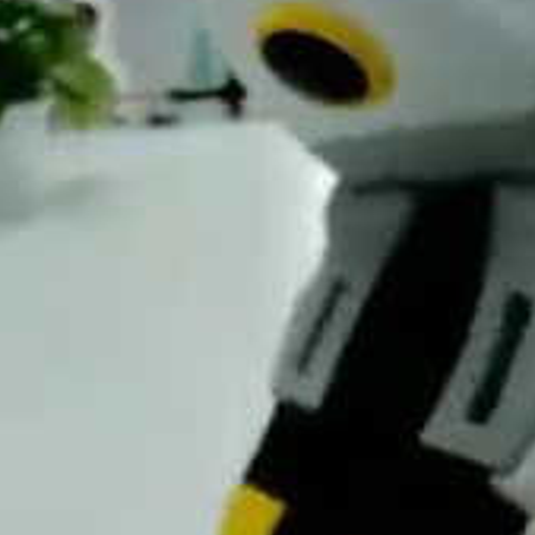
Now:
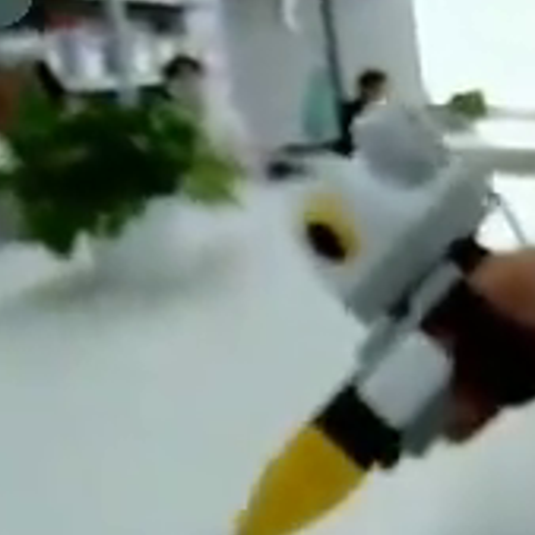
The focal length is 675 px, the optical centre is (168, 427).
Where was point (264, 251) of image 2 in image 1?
[138, 177]
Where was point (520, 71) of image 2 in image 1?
hidden
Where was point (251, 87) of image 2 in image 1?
[136, 51]
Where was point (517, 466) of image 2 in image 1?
out of view
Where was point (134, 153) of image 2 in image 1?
out of view
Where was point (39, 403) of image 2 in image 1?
out of view
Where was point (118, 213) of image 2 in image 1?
out of view
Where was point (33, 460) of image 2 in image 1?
out of view
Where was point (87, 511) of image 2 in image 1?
out of view
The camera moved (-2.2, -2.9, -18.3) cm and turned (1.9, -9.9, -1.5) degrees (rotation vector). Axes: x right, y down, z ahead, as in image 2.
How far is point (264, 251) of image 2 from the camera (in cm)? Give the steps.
In image 1: (138, 177)
Lens distortion: too large to triangulate
Estimated depth ≈ 108.0 cm
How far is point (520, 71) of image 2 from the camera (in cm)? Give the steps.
In image 1: hidden, so can't triangulate
Estimated depth ≈ 394.4 cm
